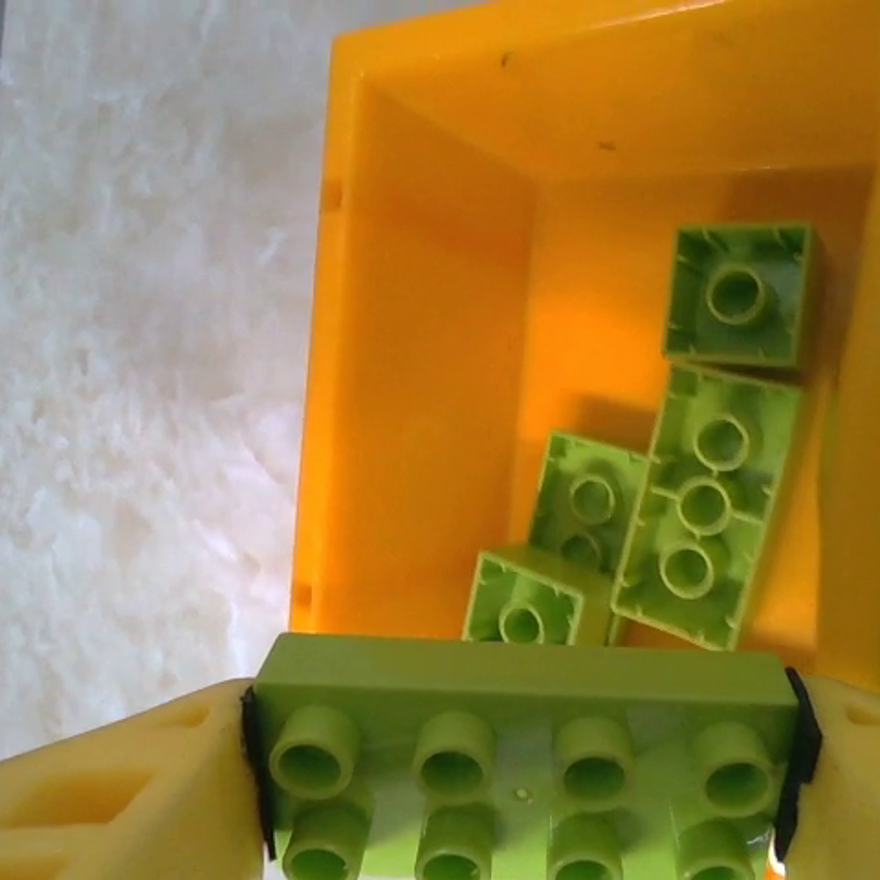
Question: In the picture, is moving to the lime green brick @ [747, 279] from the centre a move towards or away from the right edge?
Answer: towards

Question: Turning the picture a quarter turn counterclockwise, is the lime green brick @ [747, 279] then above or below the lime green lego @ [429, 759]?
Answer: above

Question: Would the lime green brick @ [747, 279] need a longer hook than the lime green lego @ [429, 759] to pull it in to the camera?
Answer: yes

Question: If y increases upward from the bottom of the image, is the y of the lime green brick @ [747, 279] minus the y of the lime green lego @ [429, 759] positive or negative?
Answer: positive

